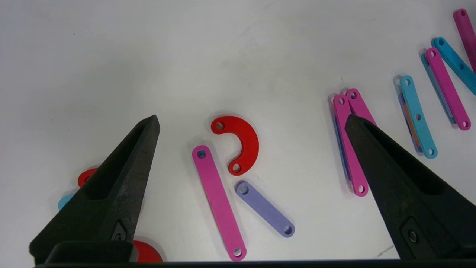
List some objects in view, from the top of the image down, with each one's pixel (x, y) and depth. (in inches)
- light blue plastic bar: [449, 56], 13.8 in
- purple plastic bar: [441, 76], 13.3 in
- light blue plastic bar: [443, 101], 13.5 in
- purple plastic bar: [341, 105], 11.7 in
- purple plastic bar: [358, 107], 11.9 in
- red curved plastic piece: [248, 137], 10.7 in
- light blue plastic bar: [428, 149], 12.7 in
- red round plastic piece: [84, 176], 9.1 in
- purple plastic bar: [248, 193], 10.5 in
- light blue plastic bar: [65, 199], 8.9 in
- purple plastic bar: [219, 203], 10.1 in
- red round plastic piece: [147, 254], 9.5 in

